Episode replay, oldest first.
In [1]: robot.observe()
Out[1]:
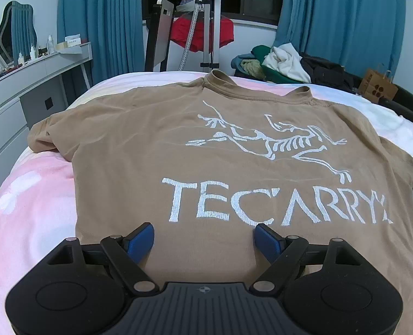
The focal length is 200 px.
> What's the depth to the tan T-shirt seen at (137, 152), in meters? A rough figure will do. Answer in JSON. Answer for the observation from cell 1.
{"result_m": 0.23}
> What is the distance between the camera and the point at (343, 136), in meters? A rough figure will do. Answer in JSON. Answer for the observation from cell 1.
{"result_m": 0.30}
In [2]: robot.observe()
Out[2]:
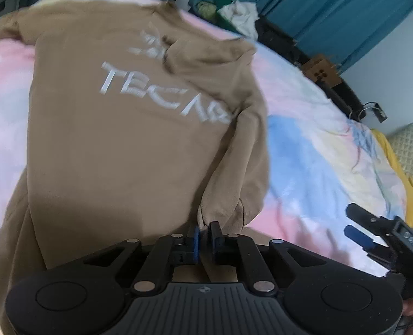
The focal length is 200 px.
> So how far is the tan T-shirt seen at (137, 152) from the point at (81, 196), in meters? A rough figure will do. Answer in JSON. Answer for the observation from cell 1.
{"result_m": 0.09}
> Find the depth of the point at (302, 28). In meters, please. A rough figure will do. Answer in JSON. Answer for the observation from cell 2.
{"result_m": 1.40}
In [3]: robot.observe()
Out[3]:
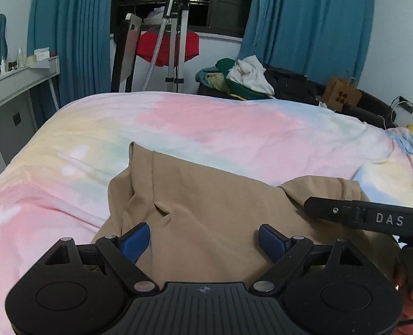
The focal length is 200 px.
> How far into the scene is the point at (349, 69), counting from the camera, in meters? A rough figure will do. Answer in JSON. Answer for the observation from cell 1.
{"result_m": 1.29}
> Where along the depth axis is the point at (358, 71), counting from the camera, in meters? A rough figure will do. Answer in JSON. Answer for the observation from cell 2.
{"result_m": 1.42}
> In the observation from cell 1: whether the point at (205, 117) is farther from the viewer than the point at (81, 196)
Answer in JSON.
{"result": true}
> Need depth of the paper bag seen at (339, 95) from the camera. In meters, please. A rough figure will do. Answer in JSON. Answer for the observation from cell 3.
{"result_m": 1.40}
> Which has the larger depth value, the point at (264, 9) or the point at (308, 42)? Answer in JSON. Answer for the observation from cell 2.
{"result": "point at (308, 42)"}
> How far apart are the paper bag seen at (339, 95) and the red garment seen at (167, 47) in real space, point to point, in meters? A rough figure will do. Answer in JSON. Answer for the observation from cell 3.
{"result_m": 1.42}
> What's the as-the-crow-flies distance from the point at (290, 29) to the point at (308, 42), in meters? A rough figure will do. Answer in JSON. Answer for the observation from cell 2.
{"result_m": 0.25}
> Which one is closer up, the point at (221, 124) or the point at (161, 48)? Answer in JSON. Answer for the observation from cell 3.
{"result": "point at (221, 124)"}
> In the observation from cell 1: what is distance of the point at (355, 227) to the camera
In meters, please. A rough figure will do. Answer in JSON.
{"result_m": 0.16}
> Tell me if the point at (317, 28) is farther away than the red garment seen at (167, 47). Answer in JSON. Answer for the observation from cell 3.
{"result": true}
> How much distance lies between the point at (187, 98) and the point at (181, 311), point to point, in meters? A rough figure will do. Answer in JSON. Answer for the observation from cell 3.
{"result_m": 0.51}
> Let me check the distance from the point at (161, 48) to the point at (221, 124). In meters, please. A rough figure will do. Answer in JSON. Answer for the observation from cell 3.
{"result_m": 0.90}
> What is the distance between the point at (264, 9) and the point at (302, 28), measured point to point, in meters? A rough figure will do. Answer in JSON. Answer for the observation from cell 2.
{"result_m": 0.44}
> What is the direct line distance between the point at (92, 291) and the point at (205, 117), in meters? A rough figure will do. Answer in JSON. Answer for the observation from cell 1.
{"result_m": 0.29}
